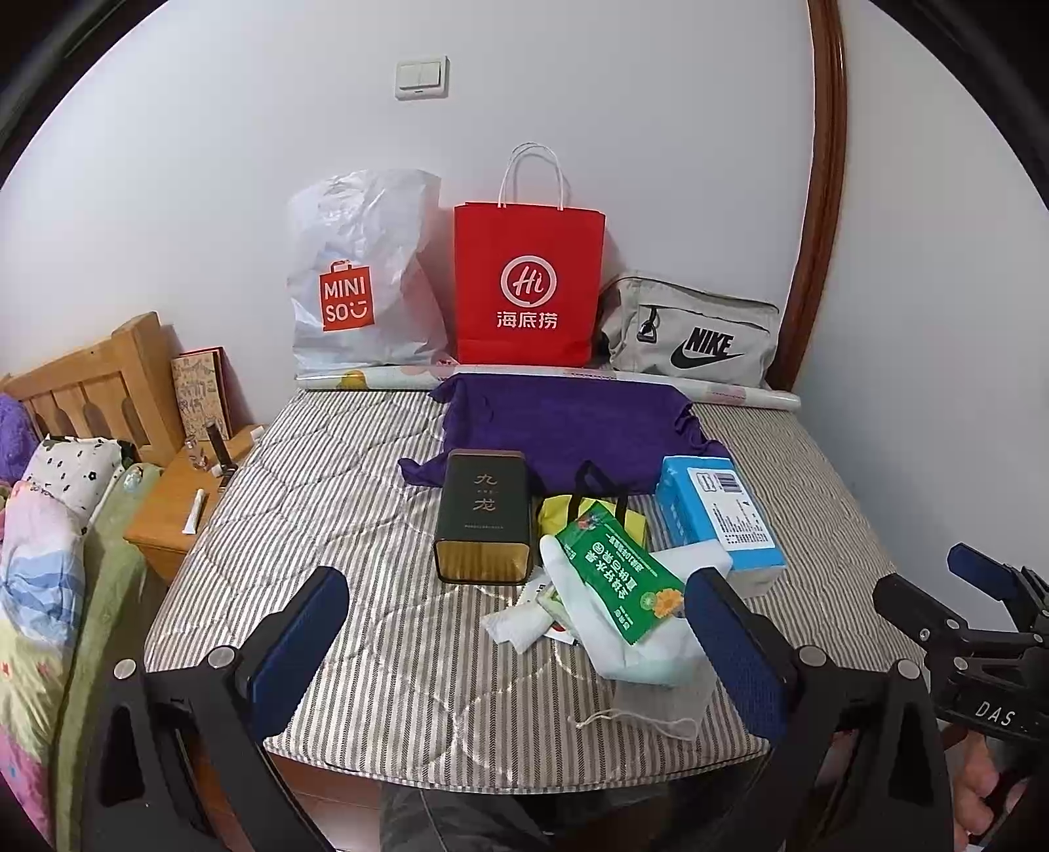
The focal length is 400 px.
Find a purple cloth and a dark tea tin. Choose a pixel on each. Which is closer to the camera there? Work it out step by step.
Purple cloth: at (571, 430), depth ≈ 53.6 cm
Dark tea tin: at (484, 518), depth ≈ 33.1 cm
Depths: 33.1 < 53.6
Closer: dark tea tin
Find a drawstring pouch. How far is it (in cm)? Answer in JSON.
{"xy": [663, 705], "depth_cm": 26.3}
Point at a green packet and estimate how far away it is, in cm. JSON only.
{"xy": [620, 577], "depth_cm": 28.1}
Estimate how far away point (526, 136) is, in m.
0.52
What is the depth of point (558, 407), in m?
0.57
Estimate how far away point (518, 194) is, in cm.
59.0
